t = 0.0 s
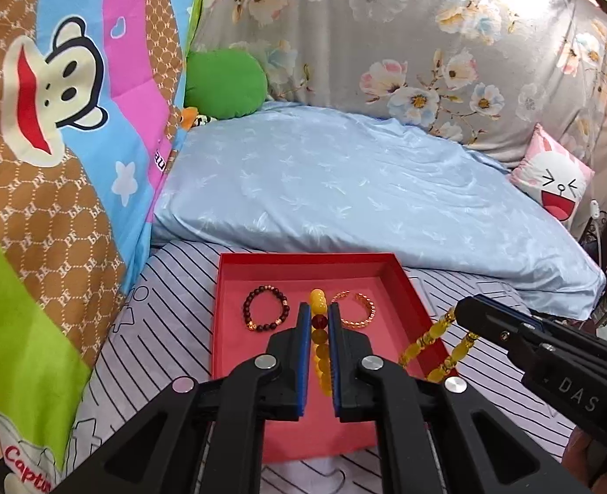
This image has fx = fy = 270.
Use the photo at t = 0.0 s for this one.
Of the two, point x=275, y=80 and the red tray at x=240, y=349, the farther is point x=275, y=80.
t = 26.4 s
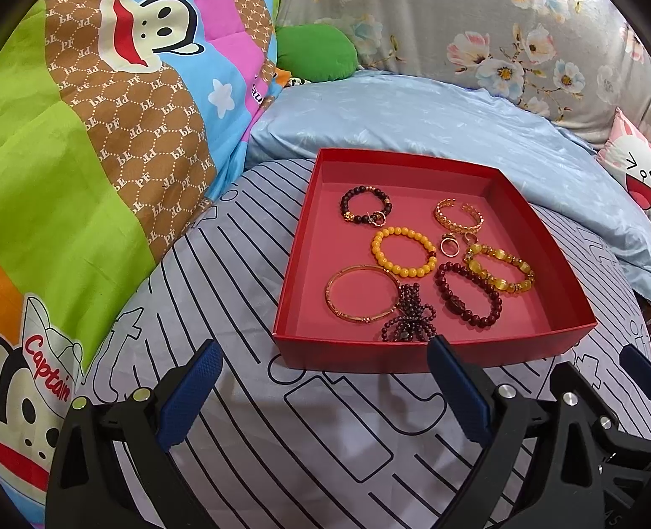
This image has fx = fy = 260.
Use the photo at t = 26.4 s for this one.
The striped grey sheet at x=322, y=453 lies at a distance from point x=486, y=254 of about 0.234 meters.
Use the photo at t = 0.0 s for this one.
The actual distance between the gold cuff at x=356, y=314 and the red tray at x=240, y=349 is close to 0.154 meters.
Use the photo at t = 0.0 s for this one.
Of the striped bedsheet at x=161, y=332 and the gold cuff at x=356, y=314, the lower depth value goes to the striped bedsheet.
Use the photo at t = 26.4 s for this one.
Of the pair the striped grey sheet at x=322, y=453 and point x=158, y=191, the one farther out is point x=158, y=191.
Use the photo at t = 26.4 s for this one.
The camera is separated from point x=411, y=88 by 0.699 meters.
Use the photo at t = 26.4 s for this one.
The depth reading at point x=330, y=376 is 0.160 meters.
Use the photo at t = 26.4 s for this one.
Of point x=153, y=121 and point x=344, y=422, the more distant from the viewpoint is point x=153, y=121.
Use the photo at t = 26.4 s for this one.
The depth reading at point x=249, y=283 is 0.213 meters.
